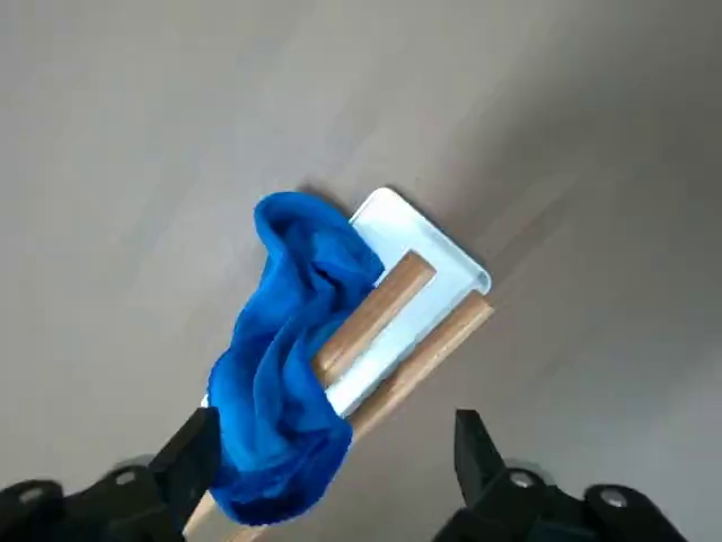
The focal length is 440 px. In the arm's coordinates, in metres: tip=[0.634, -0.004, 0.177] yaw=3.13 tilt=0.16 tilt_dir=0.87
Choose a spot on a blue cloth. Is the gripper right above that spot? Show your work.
Blue cloth: pixel (282, 361)
Spot straight below the gripper: (357, 361)
Gap right in the image ≈ -0.038 m
Gap up in the image ≈ -0.005 m
Image right, in the arm's axes = (cos(yaw), sin(yaw)) = (cos(3.13), sin(3.13)) = (-1.000, 0.012)
Image up, in the arm's axes = (-sin(yaw), cos(yaw)) = (-0.012, -1.000)
Move = gap right × image right + gap up × image up = -0.038 × (-1.000, 0.012) + (-0.005) × (-0.012, -1.000) = (0.038, 0.005) m
New position = tip + move = (0.634, -0.004) + (0.038, 0.005) = (0.672, 0.001) m
Distance to move = √(0.038² + 0.005²) = 0.038 m
Lined up (within 0.02 m)? 0.038 ≥ 0.02, so no
